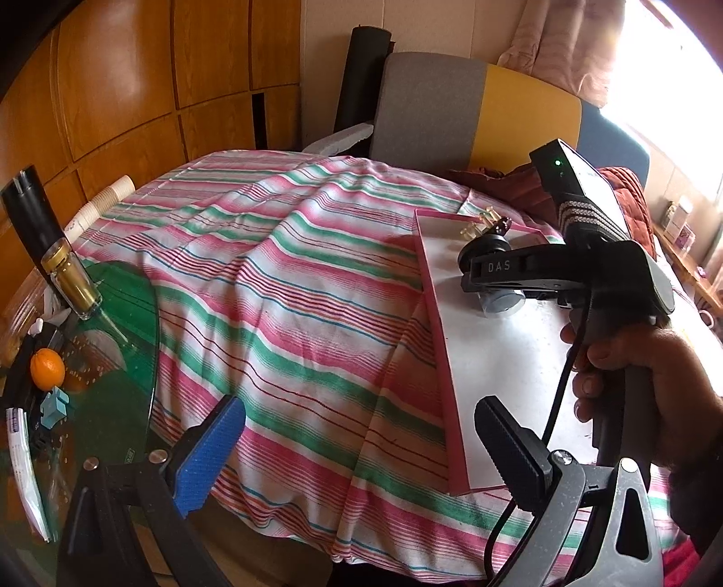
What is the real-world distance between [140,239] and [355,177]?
14.94 inches

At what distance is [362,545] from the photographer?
5.18 inches

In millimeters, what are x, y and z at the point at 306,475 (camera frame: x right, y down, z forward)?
(-33, 101, 153)

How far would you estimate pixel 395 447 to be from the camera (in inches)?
6.56

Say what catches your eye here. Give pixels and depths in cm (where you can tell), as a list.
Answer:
- brush (490, 224): 26.6 cm
- gold-capped bottle (70, 280)
- striped cloth (280, 280): 27.5 cm
- chair (452, 109): 74.2 cm
- box (436, 343): 20.3 cm
- cup (502, 303): 23.3 cm

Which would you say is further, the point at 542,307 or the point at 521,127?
the point at 521,127

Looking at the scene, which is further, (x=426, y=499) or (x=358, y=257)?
(x=358, y=257)

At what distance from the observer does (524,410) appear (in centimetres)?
18.2

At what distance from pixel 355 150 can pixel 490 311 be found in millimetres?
971

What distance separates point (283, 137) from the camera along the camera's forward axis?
1106 mm

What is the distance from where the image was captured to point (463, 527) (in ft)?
0.42

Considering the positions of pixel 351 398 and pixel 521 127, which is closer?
pixel 351 398

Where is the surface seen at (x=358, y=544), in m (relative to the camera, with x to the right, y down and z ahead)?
(-0.001, 0.146, 0.132)

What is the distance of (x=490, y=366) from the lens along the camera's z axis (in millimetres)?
209

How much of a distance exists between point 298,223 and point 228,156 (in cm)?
47.2

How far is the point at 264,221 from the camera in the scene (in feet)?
1.16

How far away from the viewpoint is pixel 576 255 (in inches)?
4.23

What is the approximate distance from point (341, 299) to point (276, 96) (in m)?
1.24
